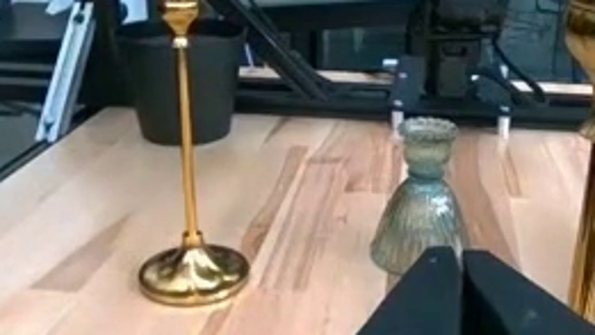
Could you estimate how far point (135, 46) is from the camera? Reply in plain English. The camera depth at point (135, 46) is 69.0 centimeters.
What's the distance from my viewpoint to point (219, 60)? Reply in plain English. In this image, the depth of point (219, 60) is roughly 69.7 centimeters.
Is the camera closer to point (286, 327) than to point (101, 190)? Yes
